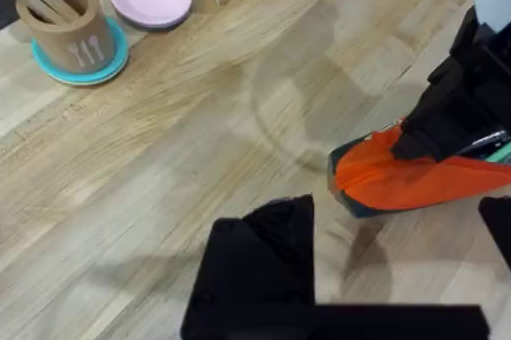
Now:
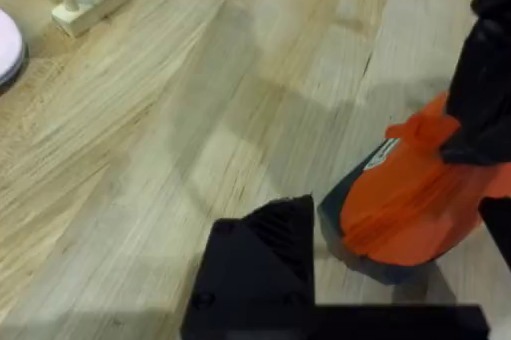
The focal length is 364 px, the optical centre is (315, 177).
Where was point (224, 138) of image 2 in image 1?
[288, 91]
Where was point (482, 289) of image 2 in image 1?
[421, 245]
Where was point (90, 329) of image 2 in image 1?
[182, 170]
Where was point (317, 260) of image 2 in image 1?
[316, 184]
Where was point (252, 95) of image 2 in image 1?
[314, 70]
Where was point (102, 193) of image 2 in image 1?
[208, 102]
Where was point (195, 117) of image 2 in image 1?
[273, 74]
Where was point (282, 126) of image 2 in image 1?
[326, 96]
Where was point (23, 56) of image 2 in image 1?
[189, 10]
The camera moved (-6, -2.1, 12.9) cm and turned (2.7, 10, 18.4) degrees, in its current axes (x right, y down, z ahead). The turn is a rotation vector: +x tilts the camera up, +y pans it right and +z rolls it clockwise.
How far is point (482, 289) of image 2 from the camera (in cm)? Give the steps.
Match in image 1: (421, 245)
Lens distortion: small
With the camera's turn undone = (421, 245) rotated by (-2.7, -10, -18.4) degrees = (374, 234)
Shift in x = 374 − 482 = -108 px
Pixels from centre = 374 − 315 = 59 px
Depth = (focal length × move right − pixels from centre × move ahead) / shift = (364 × (-6) − 59 × 12.9) / (-108) = (-2184 − 761.1) / (-108) = -2945.1 / (-108) = 27.3 cm
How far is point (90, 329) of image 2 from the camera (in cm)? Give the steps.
Match in image 1: (182, 170)
Lens distortion: small
With the camera's turn undone = (182, 170) rotated by (-2.7, -10, -18.4) degrees = (113, 244)
Shift in y = 244 − 329 = -85 px
Pixels from centre = 244 − 177 = 67 px
Depth = (focal length × move down − pixels from centre × move ahead) / shift = (364 × (-2.1) − 67 × 12.9) / (-85) = (-764.4 − 864.3) / (-85) = -1628.7 / (-85) = 19.2 cm
